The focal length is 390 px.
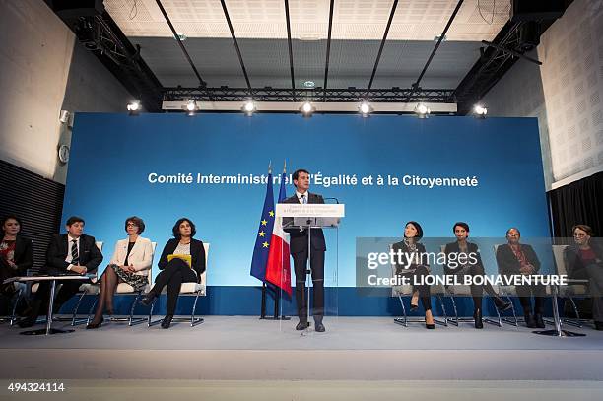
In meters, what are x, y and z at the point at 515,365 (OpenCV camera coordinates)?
(1.52, 1.17, 2.76)

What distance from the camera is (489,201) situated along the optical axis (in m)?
6.10

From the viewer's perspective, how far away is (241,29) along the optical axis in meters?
6.95

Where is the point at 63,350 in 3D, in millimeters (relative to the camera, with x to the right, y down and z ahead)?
(-1683, 1059, 2758)

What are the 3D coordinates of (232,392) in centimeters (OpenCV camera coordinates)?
(-44, 122, 247)

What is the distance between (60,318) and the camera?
15.7ft

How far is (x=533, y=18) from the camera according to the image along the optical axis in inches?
199

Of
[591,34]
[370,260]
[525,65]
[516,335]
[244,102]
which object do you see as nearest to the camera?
[516,335]

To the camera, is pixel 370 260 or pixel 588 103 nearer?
pixel 370 260

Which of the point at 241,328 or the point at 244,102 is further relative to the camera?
the point at 244,102

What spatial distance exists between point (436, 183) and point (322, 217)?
3468 millimetres

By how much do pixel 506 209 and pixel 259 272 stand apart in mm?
3950

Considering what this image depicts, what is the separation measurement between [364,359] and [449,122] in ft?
15.7

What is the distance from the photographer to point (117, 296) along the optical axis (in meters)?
5.45

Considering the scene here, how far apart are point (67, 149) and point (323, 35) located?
16.2 ft

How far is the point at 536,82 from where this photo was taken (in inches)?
271

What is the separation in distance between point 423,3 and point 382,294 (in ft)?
15.1

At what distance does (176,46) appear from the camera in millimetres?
7594

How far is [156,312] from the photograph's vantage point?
5.43 metres

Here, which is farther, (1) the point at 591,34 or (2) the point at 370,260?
(1) the point at 591,34

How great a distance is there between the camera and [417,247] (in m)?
4.39

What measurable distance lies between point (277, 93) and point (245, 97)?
735mm

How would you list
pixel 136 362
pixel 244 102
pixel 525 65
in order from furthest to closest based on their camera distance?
pixel 244 102
pixel 525 65
pixel 136 362
